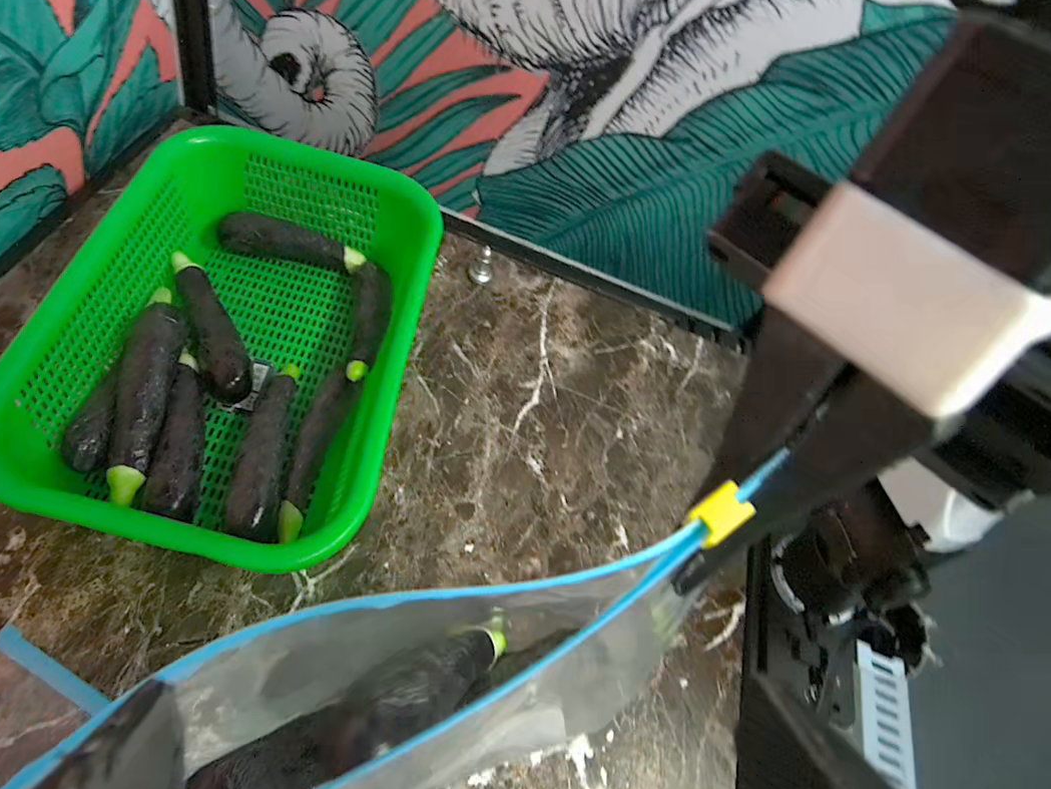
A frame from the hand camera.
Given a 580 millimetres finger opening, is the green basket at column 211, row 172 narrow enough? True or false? true
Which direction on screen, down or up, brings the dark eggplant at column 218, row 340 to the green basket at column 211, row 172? up
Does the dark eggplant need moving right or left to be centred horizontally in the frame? right
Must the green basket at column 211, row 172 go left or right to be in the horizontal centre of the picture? right
